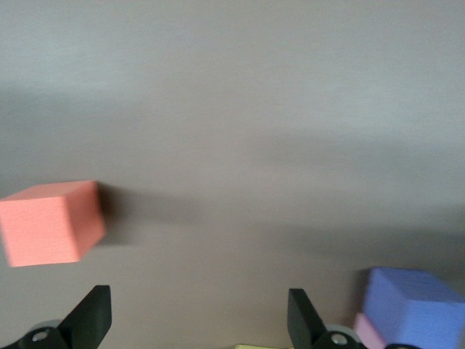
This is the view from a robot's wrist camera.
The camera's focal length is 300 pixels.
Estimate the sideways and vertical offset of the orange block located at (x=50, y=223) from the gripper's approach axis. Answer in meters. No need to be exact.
Aligning the claw with the orange block located at (x=50, y=223) in the gripper's frame takes 0.13 m left and 0.03 m up.
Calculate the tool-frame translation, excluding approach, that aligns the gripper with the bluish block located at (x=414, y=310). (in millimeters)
Aligning the claw with the bluish block located at (x=414, y=310) in the gripper's frame takes 185 mm right and 55 mm down.
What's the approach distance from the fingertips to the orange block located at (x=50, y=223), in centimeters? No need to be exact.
Moving straight along its axis, the tool tip reaches the level of the orange block located at (x=50, y=223) after 9 cm.
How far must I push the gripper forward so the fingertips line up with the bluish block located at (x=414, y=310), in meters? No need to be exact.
Only counting the approach direction, the bluish block located at (x=414, y=310) is forward of the fingertip plane by 0.10 m.
